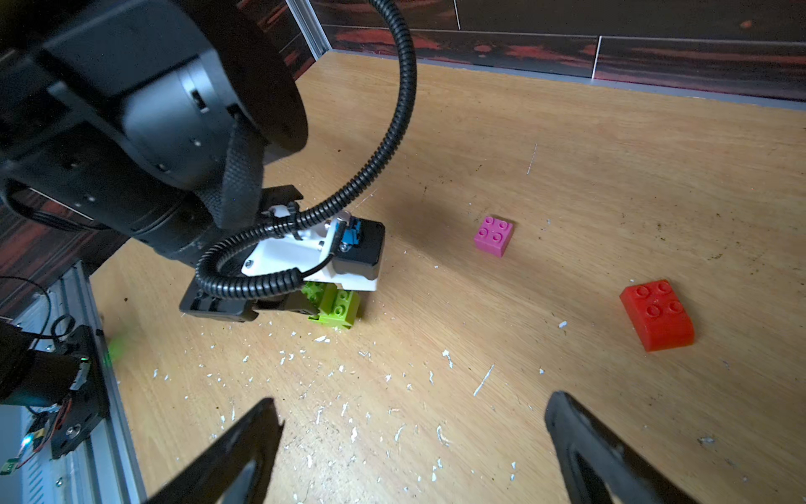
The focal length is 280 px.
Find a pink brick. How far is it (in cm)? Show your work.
Position in the image: (493, 236)
Edges: (479, 227), (509, 241)
Apparent size = sqrt((509 - 479)^2 + (241 - 227)^2) = 33 px
Real size: about 3.4 cm
Depth = focal length * real size / apparent size = 280 * 3.4 / 33 = 28.8 cm
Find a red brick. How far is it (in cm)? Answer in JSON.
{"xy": [657, 314], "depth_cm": 22.2}
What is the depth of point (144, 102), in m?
0.12
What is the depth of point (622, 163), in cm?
32.1
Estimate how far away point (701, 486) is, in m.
0.19
